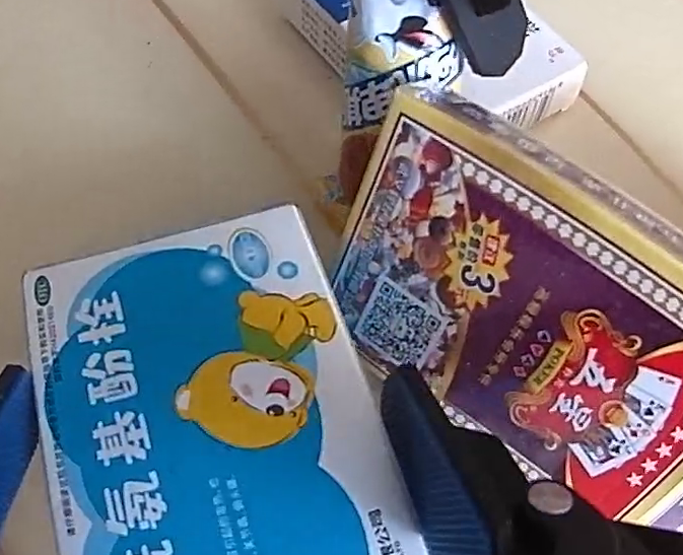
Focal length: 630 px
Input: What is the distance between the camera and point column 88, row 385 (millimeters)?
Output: 107 mm
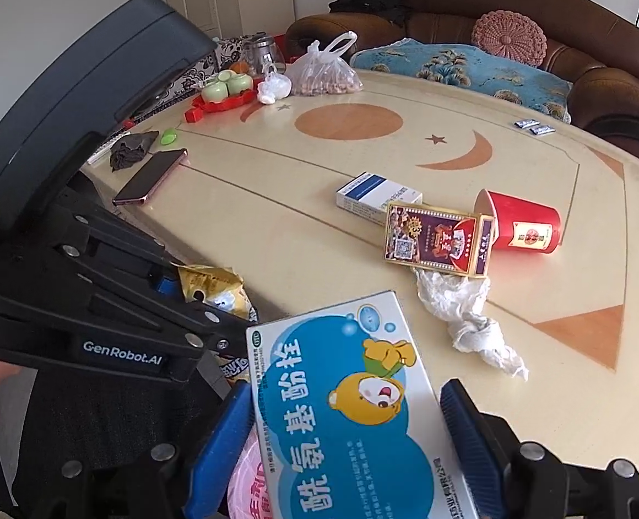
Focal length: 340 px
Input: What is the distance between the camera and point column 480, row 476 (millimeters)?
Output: 67 mm
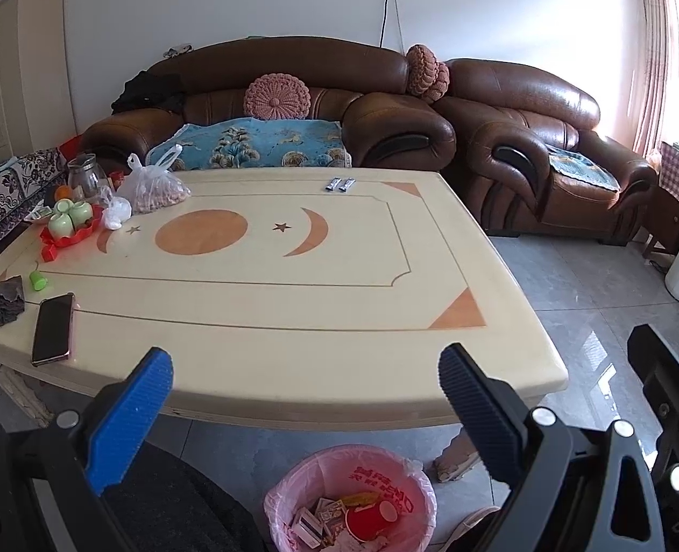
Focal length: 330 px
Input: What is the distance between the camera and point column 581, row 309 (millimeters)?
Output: 1186 mm
